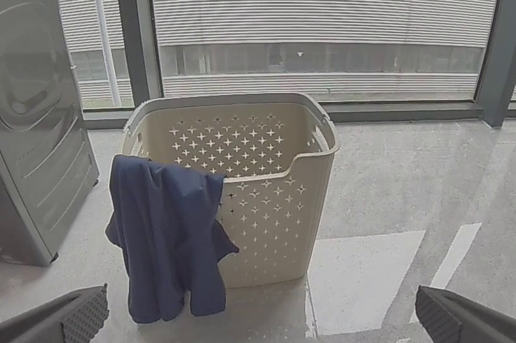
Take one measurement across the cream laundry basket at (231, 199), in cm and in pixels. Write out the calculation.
True size ≈ 41.6 cm
Endpoints: (226, 96), (237, 287)
Size in pixels = √((237 - 226)² + (287 - 96)²) = 191 px
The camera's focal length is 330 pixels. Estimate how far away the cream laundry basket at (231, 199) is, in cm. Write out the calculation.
Depth = focal length × true size / size in pixels = 330 × 41.6 / 191 = 71.9 cm
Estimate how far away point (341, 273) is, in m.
0.714
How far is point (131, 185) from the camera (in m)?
0.485
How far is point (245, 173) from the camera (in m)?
0.822
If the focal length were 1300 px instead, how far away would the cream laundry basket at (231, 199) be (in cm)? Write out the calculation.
Depth = focal length × true size / size in pixels = 1300 × 41.6 / 191 = 283.1 cm
